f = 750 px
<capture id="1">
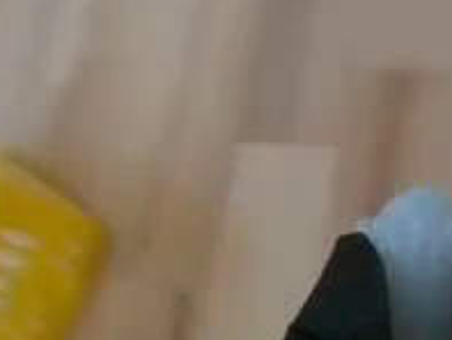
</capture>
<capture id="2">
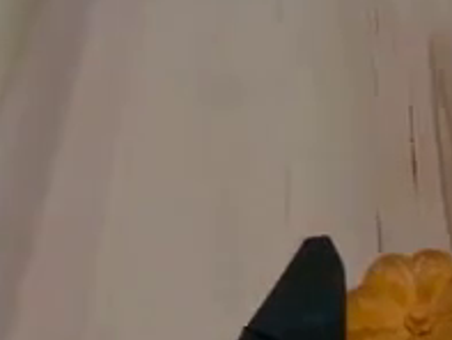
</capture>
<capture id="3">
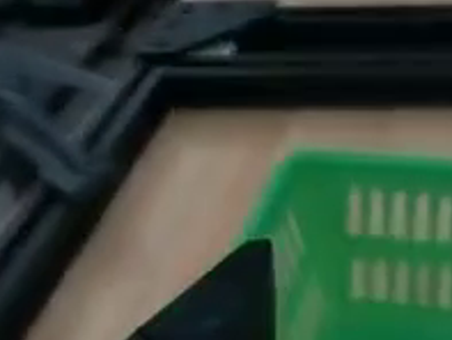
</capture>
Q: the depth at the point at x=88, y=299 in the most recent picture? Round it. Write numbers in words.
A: Twenty-eight centimetres
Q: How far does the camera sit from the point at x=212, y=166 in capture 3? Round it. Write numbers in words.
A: Thirty-three centimetres
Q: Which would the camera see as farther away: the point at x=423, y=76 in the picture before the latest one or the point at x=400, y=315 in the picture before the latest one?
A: The point at x=423, y=76 in the picture before the latest one
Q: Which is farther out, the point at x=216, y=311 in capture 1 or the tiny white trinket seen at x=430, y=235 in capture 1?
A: The point at x=216, y=311 in capture 1
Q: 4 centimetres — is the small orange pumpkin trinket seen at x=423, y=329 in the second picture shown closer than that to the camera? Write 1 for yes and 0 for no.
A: 0
